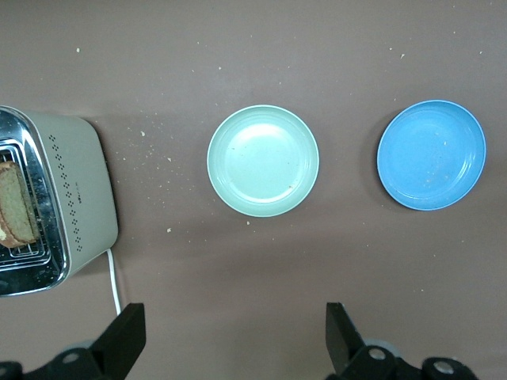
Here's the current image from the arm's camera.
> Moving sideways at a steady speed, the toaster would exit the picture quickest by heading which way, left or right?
left
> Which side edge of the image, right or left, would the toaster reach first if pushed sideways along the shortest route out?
left
